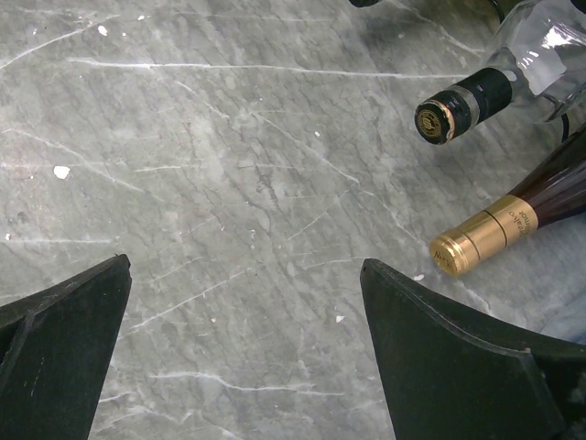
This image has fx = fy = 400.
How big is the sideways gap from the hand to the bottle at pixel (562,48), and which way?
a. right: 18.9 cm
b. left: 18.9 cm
a
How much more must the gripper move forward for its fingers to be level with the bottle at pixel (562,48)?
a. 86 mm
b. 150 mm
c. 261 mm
b
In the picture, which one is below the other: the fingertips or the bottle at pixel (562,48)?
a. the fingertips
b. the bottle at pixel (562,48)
a
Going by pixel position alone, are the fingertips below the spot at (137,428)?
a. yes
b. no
b
